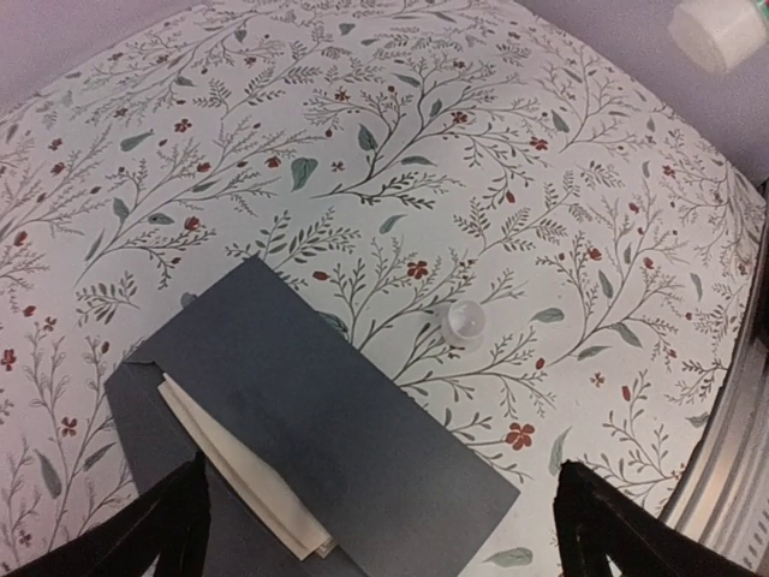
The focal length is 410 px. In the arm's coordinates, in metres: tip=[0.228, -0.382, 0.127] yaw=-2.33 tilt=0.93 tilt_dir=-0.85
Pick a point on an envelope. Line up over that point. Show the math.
Envelope: pixel (406, 499)
Where the gripper would land: (358, 484)
Offset right in the picture ~ 0.025 m
Offset up in the picture ~ -0.008 m
Picture right, in the arm's axes = (cos(yaw), sin(yaw)) = (cos(-2.33), sin(-2.33)) = (-0.688, -0.725)
Picture up, in the arm's axes = (-sin(yaw), cos(yaw)) = (0.725, -0.688)
Move = offset right * picture right + offset up * picture up = 0.025 * (-0.688, -0.725) + (-0.008) * (0.725, -0.688) = (-0.023, -0.013) m
Goal = tip + move = (0.228, -0.382) + (-0.023, -0.013) = (0.205, -0.395) m
Distance to move = sqrt((-0.023)**2 + (-0.013)**2) = 0.026 m
Lined up already (within 0.02 m)? 0.026 >= 0.02, so no
